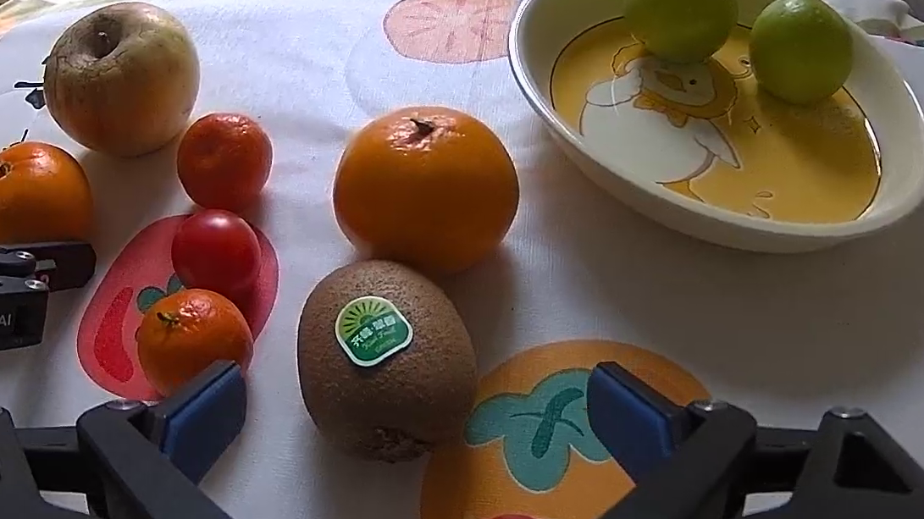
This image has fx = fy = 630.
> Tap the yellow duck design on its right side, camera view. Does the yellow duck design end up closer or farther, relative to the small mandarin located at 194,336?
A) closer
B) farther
A
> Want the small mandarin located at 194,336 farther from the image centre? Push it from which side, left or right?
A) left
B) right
B
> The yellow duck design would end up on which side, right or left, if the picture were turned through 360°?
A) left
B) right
B
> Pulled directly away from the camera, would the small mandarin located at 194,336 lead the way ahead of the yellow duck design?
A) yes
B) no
B
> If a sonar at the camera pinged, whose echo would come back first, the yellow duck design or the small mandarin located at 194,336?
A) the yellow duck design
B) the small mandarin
B
